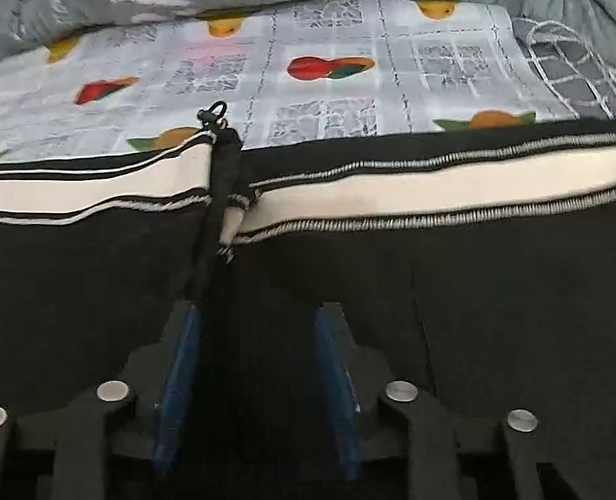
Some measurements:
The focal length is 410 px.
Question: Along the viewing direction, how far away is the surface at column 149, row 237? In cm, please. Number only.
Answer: 18.7

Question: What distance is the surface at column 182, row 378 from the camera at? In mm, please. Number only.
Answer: 89

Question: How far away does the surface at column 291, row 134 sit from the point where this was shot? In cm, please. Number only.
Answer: 29.3

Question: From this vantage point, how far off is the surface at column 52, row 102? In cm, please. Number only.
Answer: 39.3

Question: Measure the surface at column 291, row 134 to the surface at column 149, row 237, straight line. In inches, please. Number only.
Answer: 5.8

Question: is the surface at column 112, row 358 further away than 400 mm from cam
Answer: No.

